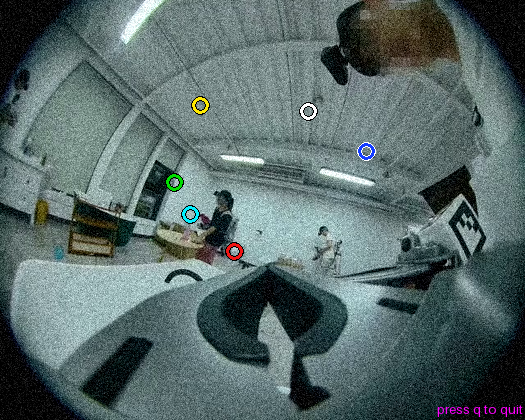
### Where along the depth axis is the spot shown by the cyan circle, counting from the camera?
11.7 feet.

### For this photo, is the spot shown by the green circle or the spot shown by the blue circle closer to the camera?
The spot shown by the blue circle.

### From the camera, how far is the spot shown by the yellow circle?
5.8 feet.

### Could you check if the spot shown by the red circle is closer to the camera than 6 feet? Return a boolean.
False

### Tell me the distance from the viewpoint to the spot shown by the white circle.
4.9 feet.

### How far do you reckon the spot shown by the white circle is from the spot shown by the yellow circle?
6.3 feet.

